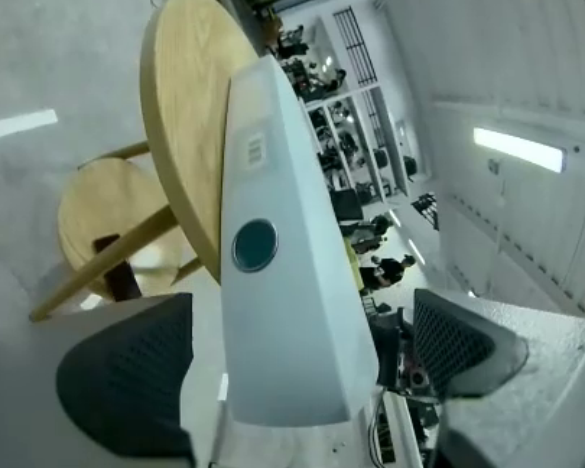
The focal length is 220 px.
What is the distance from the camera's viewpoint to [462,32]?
1.532m

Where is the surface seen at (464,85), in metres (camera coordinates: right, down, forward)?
(2.561, -2.080, 2.133)

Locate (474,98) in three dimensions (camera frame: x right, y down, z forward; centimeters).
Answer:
(264.1, -182.7, 209.1)

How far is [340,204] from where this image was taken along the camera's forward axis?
302.1 cm

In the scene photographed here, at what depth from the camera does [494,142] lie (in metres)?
1.768

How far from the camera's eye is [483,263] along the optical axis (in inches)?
142.20

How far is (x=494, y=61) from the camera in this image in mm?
1392

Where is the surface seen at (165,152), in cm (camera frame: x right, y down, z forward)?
(-8.4, -4.9, 12.6)

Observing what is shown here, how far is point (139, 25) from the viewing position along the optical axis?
1.002 meters

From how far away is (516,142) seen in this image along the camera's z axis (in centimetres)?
145.4

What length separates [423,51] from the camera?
251.4cm

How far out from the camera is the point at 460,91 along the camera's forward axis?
2291 mm
